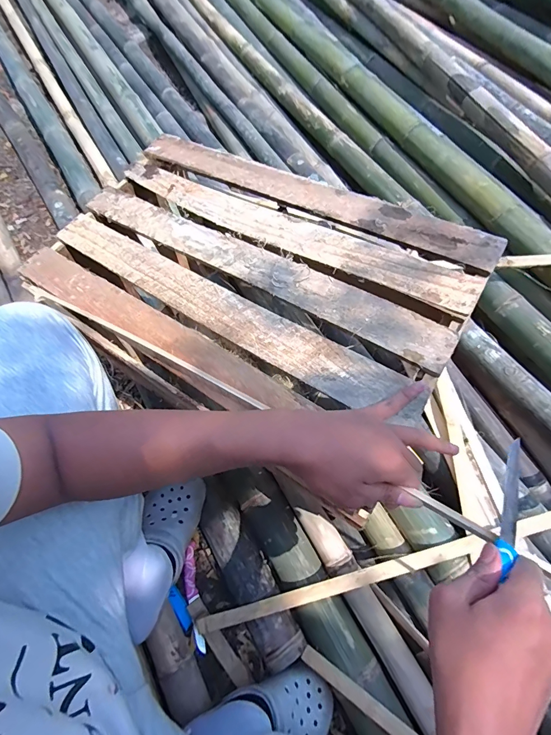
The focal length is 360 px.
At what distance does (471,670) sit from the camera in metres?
0.243

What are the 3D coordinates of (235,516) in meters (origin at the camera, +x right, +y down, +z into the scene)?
(-0.078, 0.288, 0.705)

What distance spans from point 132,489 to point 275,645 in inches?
17.13

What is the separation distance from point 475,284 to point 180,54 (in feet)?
6.141

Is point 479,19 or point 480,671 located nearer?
point 480,671

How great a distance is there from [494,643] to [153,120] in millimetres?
1723

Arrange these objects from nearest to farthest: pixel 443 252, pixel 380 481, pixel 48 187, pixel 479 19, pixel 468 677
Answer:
pixel 468 677 → pixel 380 481 → pixel 443 252 → pixel 48 187 → pixel 479 19

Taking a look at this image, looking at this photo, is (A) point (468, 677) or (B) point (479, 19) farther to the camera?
(B) point (479, 19)

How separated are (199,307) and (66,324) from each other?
194mm

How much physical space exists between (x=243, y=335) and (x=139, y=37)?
238.3 cm

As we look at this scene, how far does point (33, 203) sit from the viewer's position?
1276 millimetres

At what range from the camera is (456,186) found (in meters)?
1.080

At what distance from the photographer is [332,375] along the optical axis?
0.413 m

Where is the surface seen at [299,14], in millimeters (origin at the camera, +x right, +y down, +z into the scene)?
(116, -1716, 1767)

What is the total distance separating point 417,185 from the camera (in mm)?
1117

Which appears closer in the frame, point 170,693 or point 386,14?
point 170,693

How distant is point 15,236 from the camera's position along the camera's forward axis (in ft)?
3.887

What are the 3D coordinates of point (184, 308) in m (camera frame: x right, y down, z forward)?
(-0.121, -0.078, 0.482)

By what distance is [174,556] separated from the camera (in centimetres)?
60.5

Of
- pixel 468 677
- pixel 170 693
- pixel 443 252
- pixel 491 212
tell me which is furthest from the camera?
pixel 491 212

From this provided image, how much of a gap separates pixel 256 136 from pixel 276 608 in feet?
4.807

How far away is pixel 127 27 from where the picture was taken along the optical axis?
2054mm

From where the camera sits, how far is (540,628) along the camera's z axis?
0.248 meters
